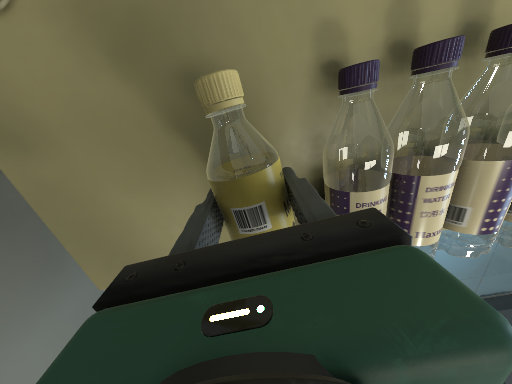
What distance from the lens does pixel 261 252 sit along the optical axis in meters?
0.066

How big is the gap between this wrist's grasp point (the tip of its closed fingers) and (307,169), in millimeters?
82

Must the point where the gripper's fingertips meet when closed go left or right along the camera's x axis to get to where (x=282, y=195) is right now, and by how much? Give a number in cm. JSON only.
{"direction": "right", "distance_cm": 2.4}

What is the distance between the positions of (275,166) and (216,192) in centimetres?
4.7

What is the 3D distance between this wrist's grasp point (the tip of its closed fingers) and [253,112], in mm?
83

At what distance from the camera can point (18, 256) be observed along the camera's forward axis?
962 millimetres

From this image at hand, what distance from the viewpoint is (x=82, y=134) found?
201 mm

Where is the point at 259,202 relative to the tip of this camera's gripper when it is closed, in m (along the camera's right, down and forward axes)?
(0.006, 0.012, -0.057)

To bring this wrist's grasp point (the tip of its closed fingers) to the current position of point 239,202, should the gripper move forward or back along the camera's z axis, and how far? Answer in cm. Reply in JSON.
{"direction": "back", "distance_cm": 5.8}

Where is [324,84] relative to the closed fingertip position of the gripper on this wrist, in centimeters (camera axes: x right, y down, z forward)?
(7.5, -10.7, 0.3)

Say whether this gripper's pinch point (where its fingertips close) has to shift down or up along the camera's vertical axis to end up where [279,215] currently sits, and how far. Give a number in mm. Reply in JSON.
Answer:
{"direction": "down", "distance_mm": 23}

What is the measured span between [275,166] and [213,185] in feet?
0.155

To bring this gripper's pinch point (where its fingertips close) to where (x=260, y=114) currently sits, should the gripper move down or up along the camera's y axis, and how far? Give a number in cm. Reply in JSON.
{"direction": "up", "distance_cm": 8.0}

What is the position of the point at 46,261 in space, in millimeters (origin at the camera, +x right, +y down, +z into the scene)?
(-1241, 412, 1073)

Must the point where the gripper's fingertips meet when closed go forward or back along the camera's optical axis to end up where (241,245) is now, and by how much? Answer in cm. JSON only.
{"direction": "back", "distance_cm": 11.3}

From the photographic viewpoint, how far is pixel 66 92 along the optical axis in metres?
0.184

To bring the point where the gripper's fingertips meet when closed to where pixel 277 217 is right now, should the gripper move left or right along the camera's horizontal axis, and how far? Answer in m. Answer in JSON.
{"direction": "right", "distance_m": 0.020}

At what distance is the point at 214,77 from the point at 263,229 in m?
0.106

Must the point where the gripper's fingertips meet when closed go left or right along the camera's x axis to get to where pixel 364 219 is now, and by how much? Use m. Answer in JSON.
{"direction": "right", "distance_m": 0.044}

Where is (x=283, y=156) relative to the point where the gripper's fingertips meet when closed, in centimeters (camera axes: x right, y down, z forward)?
(3.6, -3.8, 3.3)
